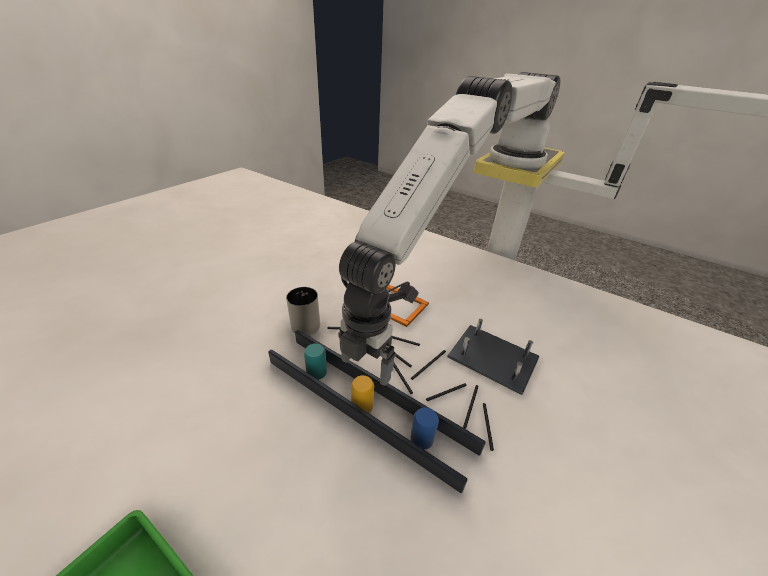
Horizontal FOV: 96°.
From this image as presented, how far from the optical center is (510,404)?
645mm

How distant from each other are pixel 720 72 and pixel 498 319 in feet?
8.391

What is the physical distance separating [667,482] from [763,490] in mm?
147

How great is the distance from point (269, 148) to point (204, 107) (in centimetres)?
52.7

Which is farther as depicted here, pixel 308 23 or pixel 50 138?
pixel 308 23

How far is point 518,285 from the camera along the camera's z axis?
0.954m

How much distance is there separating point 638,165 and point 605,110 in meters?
0.465

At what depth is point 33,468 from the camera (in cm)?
51.9

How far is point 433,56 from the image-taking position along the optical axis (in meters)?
2.976

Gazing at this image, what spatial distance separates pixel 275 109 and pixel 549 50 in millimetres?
2013

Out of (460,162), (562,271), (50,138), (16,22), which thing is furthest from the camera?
(562,271)

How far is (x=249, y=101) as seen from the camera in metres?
2.263

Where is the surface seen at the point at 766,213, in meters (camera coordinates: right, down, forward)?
(2.496, -0.486, 2.266)

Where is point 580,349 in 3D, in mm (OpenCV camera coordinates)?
(434, 136, 768)

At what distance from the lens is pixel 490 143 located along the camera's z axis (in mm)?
3045

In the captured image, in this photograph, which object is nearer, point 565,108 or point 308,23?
point 308,23

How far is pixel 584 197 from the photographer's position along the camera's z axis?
282.5cm

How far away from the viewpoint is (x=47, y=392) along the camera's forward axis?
623mm

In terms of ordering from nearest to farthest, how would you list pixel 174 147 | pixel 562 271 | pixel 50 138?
pixel 50 138 → pixel 174 147 → pixel 562 271

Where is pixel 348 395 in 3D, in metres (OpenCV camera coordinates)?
(-0.066, 0.200, 0.646)

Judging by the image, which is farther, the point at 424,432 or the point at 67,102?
the point at 67,102

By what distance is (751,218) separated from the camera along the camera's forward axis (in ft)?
7.606

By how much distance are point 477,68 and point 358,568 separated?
3304mm
